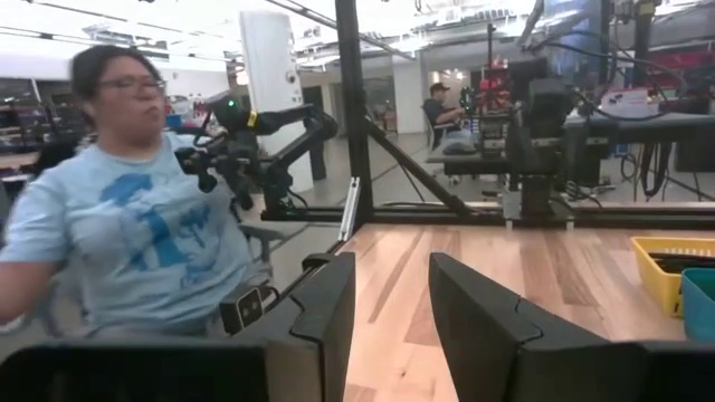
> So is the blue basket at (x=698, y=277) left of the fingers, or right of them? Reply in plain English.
It's right for the blue basket at (x=698, y=277).
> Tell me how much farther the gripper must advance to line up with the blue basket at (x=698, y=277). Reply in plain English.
0.223 m or so.
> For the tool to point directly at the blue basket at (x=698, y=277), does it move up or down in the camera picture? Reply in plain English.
The gripper should go down.
